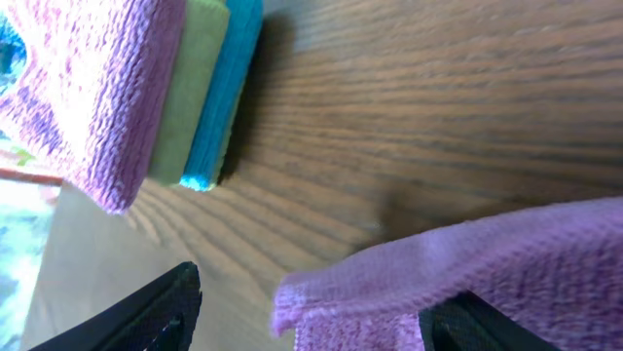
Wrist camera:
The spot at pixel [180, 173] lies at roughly 186 mm from the camera.
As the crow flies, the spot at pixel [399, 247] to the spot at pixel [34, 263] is 1026 mm.
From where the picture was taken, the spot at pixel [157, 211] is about 286 mm away.
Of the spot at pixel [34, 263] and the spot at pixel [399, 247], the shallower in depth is the spot at pixel [399, 247].
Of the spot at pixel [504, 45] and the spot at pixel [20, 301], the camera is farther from the spot at pixel [20, 301].
